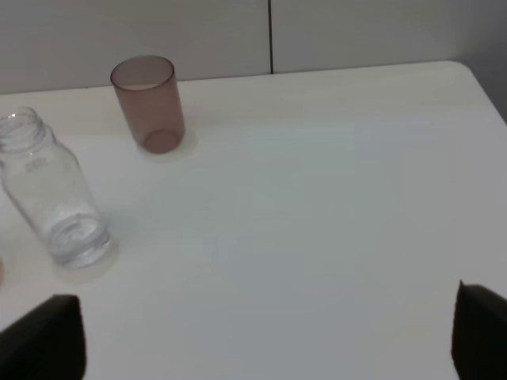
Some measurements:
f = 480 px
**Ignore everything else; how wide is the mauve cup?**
~0.066 meters

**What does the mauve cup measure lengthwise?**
~0.115 meters

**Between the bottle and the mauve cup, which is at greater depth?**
the mauve cup

